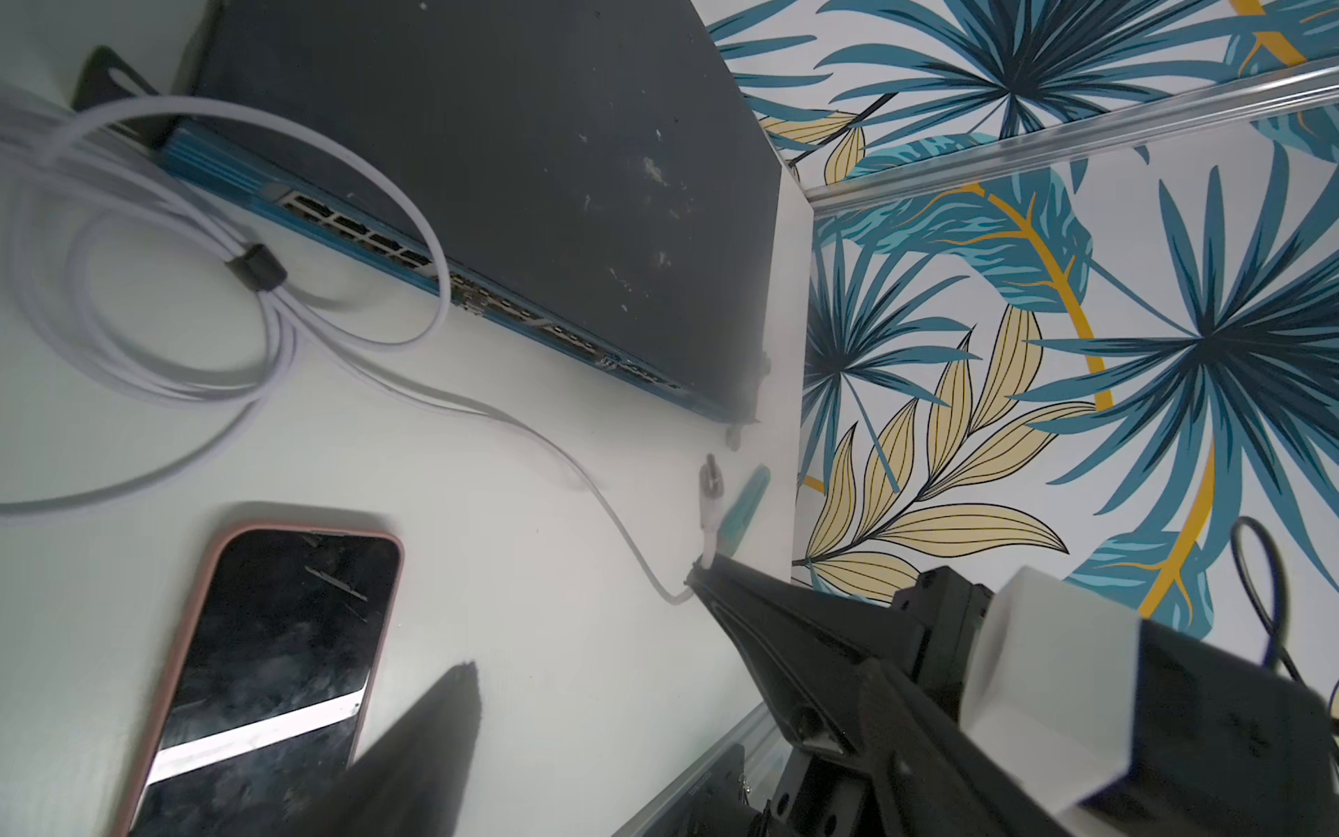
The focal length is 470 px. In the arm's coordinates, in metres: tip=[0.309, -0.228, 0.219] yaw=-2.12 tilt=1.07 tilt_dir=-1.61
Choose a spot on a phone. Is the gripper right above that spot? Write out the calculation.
Phone: pixel (276, 649)
Spot straight below the gripper: (285, 540)
Offset right in the picture ≈ -0.004 m
Offset up in the picture ≈ -0.043 m
Picture right, in the arm's axes = (cos(yaw), sin(yaw)) = (cos(-2.12), sin(-2.12)) = (-0.522, -0.853)
Picture up, in the arm's axes = (-sin(yaw), cos(yaw)) = (0.853, -0.522)
Move = offset right * picture right + offset up * picture up = -0.004 * (-0.522, -0.853) + (-0.043) * (0.853, -0.522) = (-0.035, 0.026) m
New position = tip + move = (0.309, -0.228) + (-0.035, 0.026) = (0.274, -0.202) m
Distance to move = sqrt((-0.035)^2 + 0.026^2) = 0.044 m
Lined up (within 0.02 m)? 0.044 >= 0.02, so no
